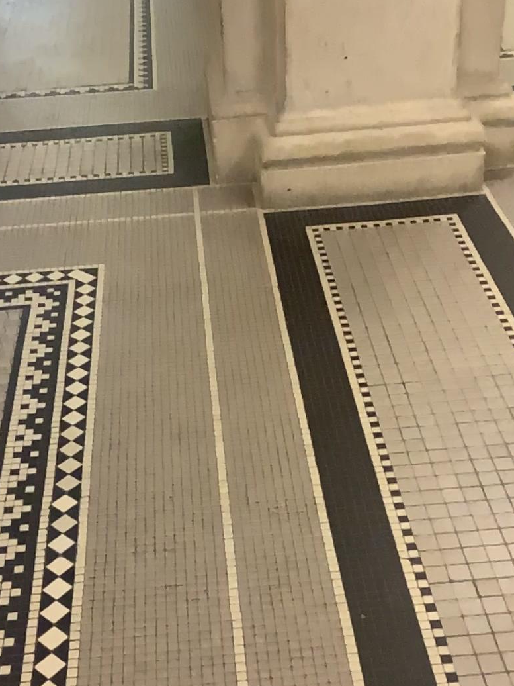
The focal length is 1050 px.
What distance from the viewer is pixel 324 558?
81.6 inches

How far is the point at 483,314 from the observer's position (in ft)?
9.20

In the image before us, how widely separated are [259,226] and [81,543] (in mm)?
1486

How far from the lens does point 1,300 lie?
299 centimetres

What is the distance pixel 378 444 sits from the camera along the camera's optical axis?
2.36 metres

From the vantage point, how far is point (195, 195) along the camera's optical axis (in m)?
3.52

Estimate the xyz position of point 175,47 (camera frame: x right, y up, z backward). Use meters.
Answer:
(-0.37, 1.35, -4.87)

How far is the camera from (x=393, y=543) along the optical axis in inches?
82.6

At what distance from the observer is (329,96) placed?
3.30 m

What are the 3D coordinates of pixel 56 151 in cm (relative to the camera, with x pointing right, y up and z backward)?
(-74, 71, -390)

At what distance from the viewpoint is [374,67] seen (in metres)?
3.27

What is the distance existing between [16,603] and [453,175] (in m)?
2.07

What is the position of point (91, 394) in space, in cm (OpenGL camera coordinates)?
(-41, -13, -257)

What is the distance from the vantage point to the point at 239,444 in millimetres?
2388

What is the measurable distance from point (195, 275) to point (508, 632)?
153cm
